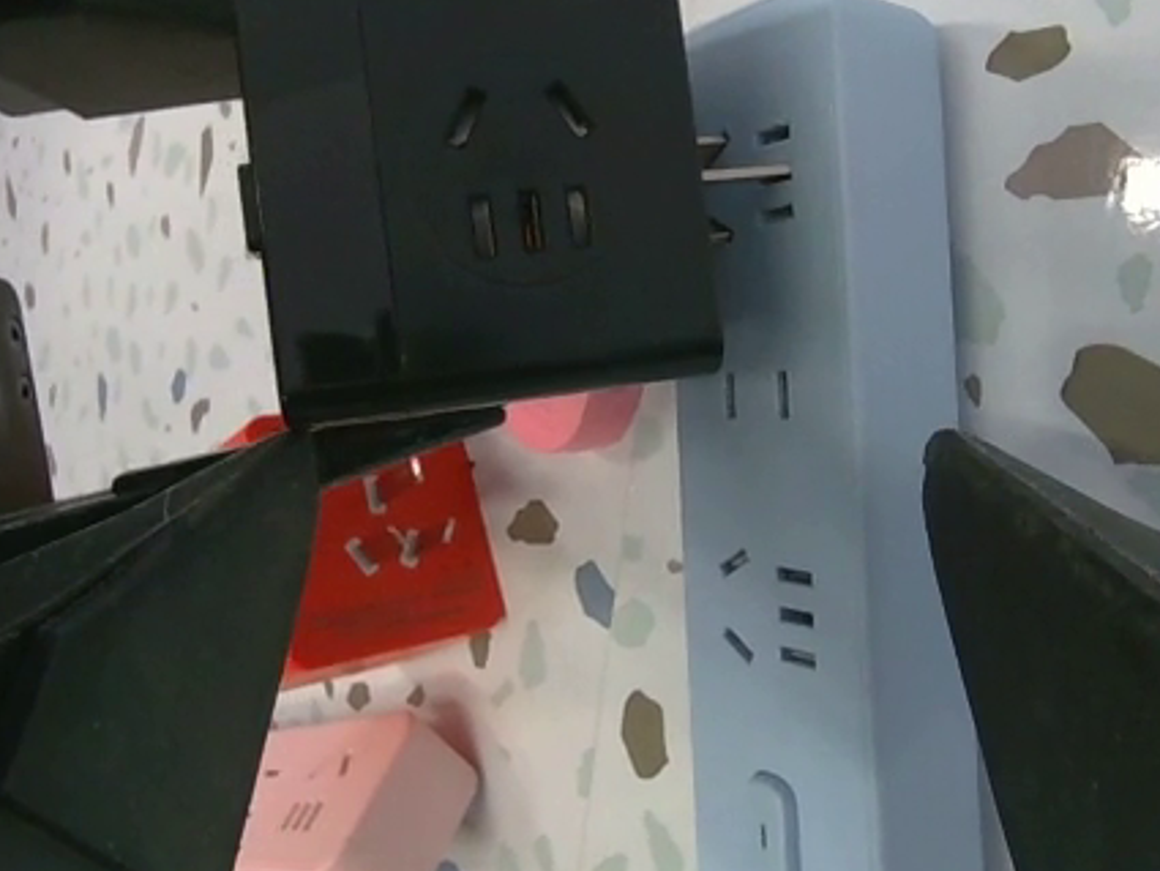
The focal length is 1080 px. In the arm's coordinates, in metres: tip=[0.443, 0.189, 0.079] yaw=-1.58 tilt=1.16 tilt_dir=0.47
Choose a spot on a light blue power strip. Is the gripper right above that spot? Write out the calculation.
Light blue power strip: at (839, 817)
Where the gripper would land: (771, 450)
Gap right in the picture ≈ 0.010 m
Gap up in the picture ≈ -0.056 m
Picture right, in the arm's axes = (cos(yaw), sin(yaw)) = (cos(-1.58), sin(-1.58)) = (-0.009, -1.000)
Picture up, in the arm's axes = (-sin(yaw), cos(yaw)) = (1.000, -0.009)
Move = gap right * picture right + gap up * picture up = 0.010 * (-0.009, -1.000) + (-0.056) * (1.000, -0.009) = (-0.056, -0.009) m
Goal = tip + move = (0.443, 0.189) + (-0.056, -0.009) = (0.387, 0.180) m
Length of the move = sqrt((-0.056)^2 + (-0.009)^2) = 0.057 m
Lined up (within 0.02 m)? 0.057 >= 0.02, so no
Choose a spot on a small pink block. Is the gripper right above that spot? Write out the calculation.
Small pink block: at (580, 421)
Where the gripper would land: (771, 450)
Gap right in the picture ≈ -0.064 m
Gap up in the picture ≈ 0.004 m
Picture right, in the arm's axes = (cos(yaw), sin(yaw)) = (cos(-1.58), sin(-1.58)) = (-0.009, -1.000)
Picture up, in the arm's axes = (-sin(yaw), cos(yaw)) = (1.000, -0.009)
Move = gap right * picture right + gap up * picture up = -0.064 * (-0.009, -1.000) + 0.004 * (1.000, -0.009) = (0.005, 0.064) m
Goal = tip + move = (0.443, 0.189) + (0.005, 0.064) = (0.448, 0.253) m
Length of the move = sqrt(0.005^2 + 0.064^2) = 0.064 m
Lined up (within 0.02 m)? 0.064 >= 0.02, so no
